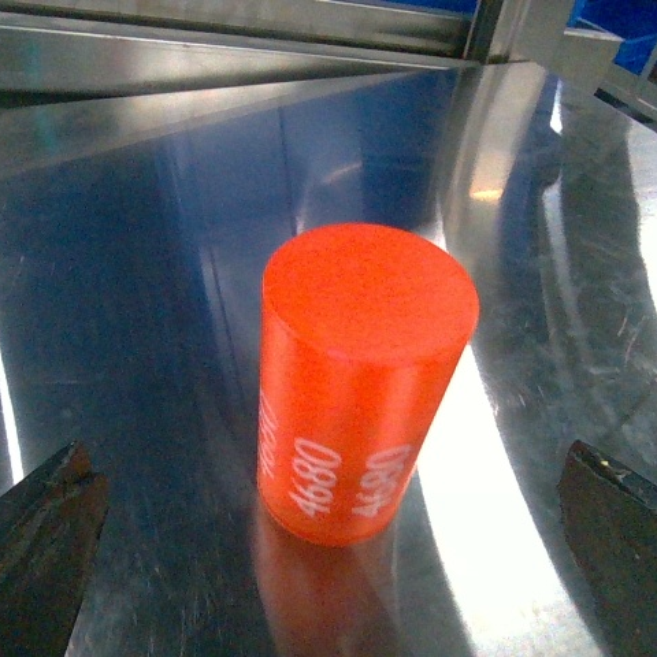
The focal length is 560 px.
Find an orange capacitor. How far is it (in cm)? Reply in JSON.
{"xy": [371, 311], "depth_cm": 11.4}
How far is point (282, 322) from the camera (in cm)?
11.4
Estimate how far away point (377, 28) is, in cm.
46.5
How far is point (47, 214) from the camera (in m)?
0.300
